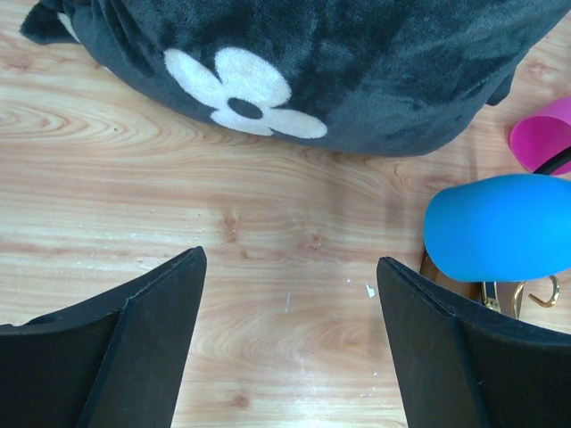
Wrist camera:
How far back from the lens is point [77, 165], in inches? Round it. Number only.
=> 13
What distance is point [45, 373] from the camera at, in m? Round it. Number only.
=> 0.06
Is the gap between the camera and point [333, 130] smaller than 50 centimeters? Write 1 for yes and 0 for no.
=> 1
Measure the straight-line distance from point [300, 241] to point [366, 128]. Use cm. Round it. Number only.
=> 15
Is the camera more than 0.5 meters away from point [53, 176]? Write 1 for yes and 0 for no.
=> 0
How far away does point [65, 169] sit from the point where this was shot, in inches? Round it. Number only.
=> 13
